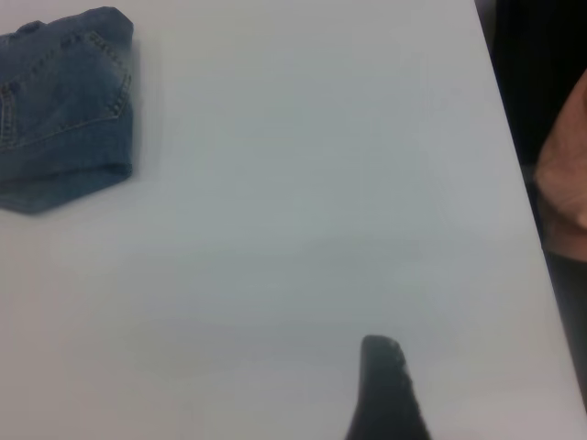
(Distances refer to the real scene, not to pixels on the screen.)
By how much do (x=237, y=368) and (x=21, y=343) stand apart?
0.178m

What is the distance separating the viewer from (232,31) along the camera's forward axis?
0.635m

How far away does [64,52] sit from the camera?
1.894 feet

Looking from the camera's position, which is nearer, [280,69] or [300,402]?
[300,402]

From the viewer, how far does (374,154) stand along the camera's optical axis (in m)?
0.532

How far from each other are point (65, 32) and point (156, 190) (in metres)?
0.212

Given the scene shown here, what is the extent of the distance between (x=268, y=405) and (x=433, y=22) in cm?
44.7

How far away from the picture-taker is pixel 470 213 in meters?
0.489

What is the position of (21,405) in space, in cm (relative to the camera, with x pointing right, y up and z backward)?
(-20.4, -13.8, -43.0)

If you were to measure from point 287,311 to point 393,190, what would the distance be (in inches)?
5.90

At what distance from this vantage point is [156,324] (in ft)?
1.502

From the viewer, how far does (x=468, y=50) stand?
593mm

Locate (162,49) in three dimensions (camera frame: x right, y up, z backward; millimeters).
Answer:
(-140, 196, -625)

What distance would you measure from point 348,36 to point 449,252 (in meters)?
0.282

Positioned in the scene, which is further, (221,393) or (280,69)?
(280,69)

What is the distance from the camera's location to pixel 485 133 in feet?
1.750

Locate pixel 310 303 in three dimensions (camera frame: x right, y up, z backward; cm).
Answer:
(1.8, -6.5, -45.8)

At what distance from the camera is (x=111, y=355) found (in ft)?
1.466

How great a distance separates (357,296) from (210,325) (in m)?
0.122

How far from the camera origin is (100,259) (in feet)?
1.615
